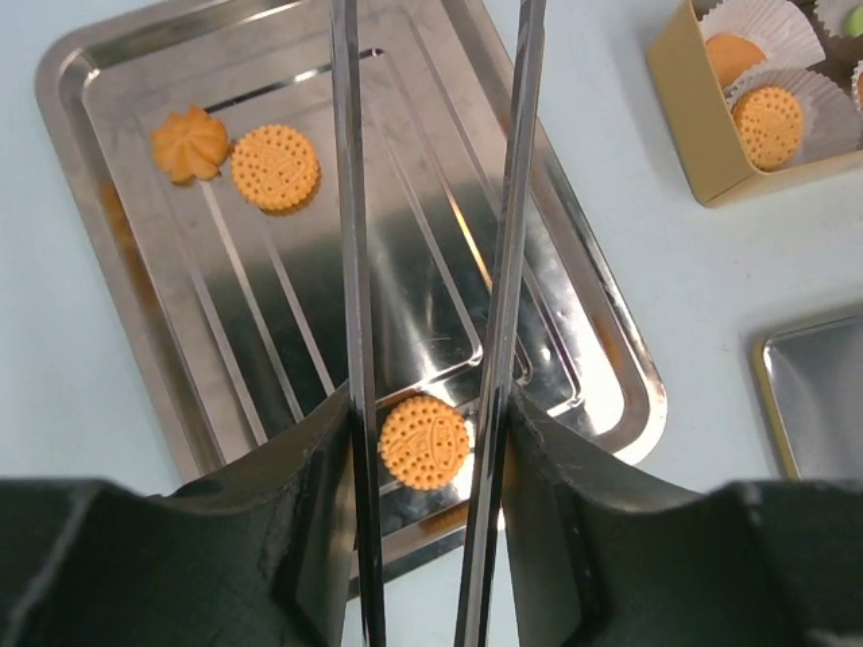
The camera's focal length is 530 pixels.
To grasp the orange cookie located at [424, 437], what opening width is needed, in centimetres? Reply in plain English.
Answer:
It's about 4.7 centimetres across.
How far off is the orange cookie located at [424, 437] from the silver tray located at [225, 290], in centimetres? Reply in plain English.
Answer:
Straight line: 13.7 centimetres.
